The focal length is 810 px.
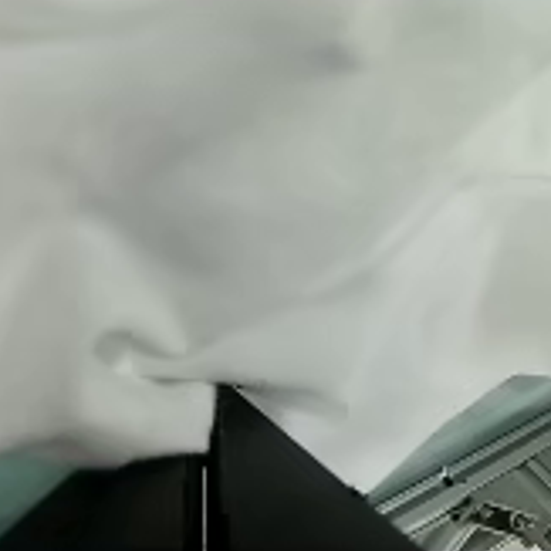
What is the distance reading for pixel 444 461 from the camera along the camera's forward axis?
0.350 meters

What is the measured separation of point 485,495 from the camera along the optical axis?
1.158 ft

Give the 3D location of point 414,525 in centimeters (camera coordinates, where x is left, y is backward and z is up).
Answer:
(-5.7, -34.1, -10.4)

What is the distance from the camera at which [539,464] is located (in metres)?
0.370

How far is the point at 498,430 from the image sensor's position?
36.9 cm

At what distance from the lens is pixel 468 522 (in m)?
0.354

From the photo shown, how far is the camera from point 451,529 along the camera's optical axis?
0.356 meters

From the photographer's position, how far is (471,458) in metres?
0.362

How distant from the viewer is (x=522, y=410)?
373mm

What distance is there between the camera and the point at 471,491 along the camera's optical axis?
352mm
